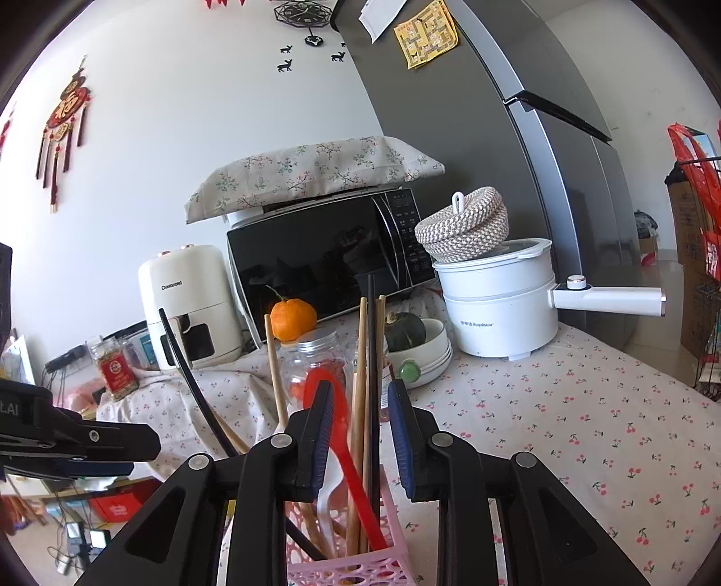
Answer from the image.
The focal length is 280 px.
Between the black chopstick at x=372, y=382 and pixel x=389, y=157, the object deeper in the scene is pixel x=389, y=157.
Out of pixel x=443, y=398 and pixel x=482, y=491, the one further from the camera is pixel x=443, y=398.
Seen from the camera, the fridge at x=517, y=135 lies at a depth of 455 millimetres.
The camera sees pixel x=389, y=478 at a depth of 270 millimetres.
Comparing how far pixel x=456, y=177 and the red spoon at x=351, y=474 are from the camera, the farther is pixel x=456, y=177.
